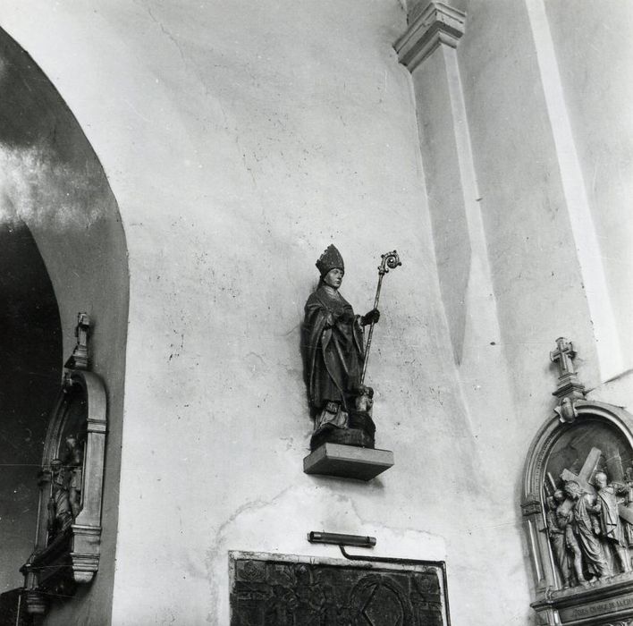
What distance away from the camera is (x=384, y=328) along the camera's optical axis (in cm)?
655

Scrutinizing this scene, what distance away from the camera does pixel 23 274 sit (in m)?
8.13

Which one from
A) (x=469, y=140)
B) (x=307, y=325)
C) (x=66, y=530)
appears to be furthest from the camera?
(x=469, y=140)

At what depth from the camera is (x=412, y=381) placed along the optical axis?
6.44 metres

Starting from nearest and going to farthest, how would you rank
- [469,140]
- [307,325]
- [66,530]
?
[66,530] < [307,325] < [469,140]

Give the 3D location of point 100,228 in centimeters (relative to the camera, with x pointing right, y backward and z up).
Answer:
(-148, -598, 58)

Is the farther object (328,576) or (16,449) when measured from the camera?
(16,449)

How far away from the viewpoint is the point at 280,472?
551 cm

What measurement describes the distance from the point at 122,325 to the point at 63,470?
1045 millimetres

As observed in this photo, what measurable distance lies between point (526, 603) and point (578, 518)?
795mm

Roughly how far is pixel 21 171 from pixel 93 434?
108 inches

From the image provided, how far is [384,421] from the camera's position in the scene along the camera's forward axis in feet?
20.2

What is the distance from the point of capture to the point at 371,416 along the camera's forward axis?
20.0ft

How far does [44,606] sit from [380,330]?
9.75ft

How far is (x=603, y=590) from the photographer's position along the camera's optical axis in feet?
17.1

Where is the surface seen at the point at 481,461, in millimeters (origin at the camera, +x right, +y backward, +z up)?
(1194, -6312, -1077)

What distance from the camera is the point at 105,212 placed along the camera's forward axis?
5898 millimetres

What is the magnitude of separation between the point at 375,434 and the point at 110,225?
2279 mm

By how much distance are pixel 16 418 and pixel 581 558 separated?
5125 mm

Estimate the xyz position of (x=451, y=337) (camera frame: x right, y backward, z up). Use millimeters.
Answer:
(1057, -6809, -192)

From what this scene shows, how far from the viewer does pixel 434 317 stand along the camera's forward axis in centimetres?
686

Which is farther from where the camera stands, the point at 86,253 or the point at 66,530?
the point at 86,253
